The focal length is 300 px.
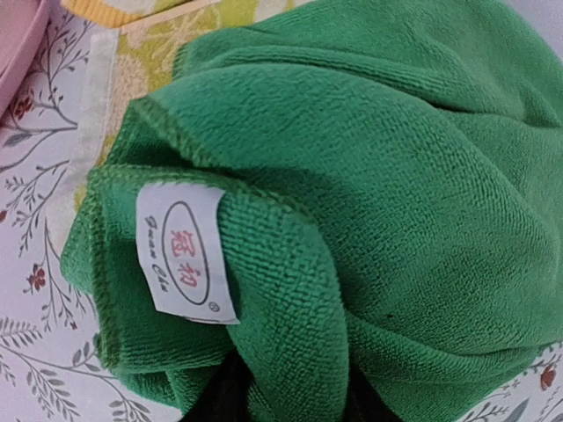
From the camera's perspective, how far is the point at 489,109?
0.316 ft

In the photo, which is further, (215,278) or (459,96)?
(459,96)

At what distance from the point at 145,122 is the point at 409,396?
11.4cm

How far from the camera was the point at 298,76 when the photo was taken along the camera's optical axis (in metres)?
0.064

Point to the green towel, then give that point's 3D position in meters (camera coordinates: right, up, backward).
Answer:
(396, 176), at (0.028, 0.008, -0.071)

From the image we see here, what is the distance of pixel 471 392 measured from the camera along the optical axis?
86 mm

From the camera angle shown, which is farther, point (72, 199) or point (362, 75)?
point (72, 199)

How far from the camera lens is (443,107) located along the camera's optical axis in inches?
3.65

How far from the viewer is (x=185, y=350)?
0.071 meters

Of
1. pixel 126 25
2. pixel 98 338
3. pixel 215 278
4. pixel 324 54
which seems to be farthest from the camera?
pixel 126 25

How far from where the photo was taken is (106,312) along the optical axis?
6.9cm

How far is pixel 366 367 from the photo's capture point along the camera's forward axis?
0.076 metres

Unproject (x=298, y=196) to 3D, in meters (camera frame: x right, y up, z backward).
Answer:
(0.004, 0.003, -0.068)

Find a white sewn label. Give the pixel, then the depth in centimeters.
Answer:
(185, 251), 6.2 centimeters

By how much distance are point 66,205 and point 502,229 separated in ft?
0.591

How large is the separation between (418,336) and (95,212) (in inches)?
3.96

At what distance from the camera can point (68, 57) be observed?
0.137m

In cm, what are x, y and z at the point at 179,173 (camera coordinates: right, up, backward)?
(-2.2, 0.8, -6.1)
